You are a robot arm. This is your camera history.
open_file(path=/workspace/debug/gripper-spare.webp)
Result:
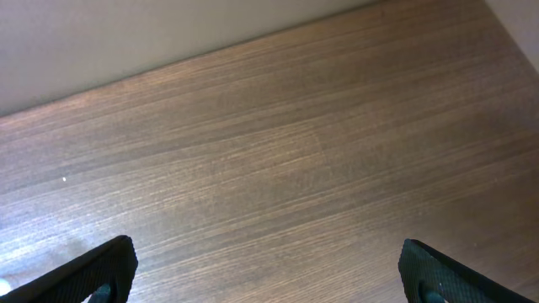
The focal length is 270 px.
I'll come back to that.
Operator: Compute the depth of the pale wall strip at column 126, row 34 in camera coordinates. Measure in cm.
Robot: The depth is 30.4 centimeters.
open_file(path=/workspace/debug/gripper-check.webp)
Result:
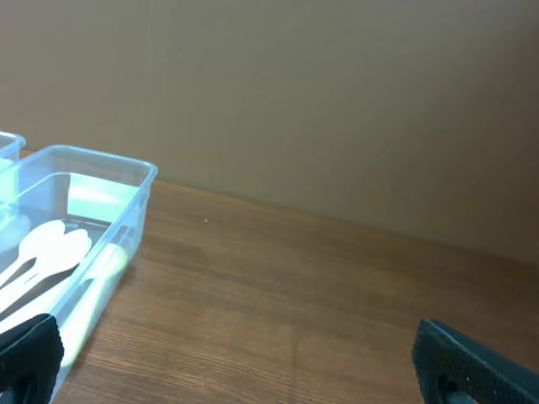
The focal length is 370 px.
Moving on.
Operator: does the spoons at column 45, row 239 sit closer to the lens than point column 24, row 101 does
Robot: yes
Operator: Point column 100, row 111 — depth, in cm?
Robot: About 58.4 centimeters from the camera.
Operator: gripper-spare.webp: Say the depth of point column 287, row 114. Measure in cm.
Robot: Estimated at 34.4 centimeters.
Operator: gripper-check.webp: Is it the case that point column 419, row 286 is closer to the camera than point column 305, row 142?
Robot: yes
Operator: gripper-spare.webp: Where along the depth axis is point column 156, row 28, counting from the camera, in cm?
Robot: 31.2 centimeters or so.
